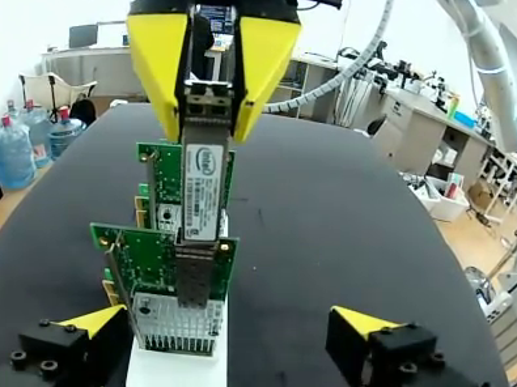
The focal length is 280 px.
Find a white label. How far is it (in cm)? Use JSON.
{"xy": [204, 158], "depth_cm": 8.2}
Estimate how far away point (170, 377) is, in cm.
18.8
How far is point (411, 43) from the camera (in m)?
2.13
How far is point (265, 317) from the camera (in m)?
0.25
